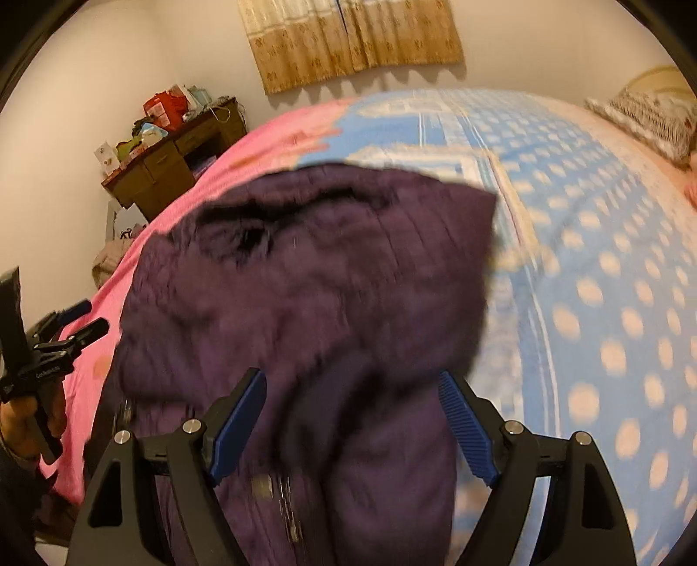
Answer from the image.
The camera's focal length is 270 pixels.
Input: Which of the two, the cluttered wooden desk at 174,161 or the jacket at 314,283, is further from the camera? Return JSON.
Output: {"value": "cluttered wooden desk"}
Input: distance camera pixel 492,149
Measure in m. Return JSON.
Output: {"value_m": 0.36}
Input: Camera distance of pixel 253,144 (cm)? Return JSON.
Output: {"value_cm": 68}
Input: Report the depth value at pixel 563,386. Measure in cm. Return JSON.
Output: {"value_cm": 14}
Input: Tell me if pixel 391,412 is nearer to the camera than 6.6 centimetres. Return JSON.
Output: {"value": false}
